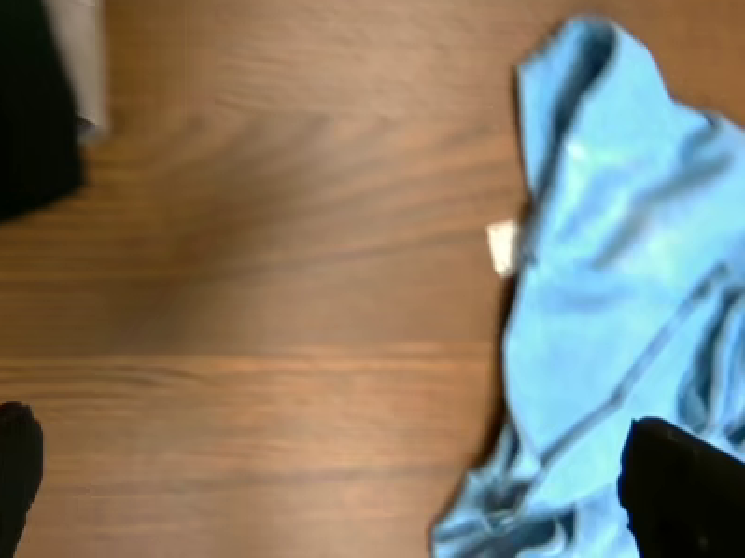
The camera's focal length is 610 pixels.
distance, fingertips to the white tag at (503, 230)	24.7 cm
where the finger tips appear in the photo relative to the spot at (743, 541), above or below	above
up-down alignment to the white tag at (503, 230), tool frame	7.3 cm down
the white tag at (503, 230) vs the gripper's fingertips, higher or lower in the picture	higher
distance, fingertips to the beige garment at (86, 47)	17.0 cm
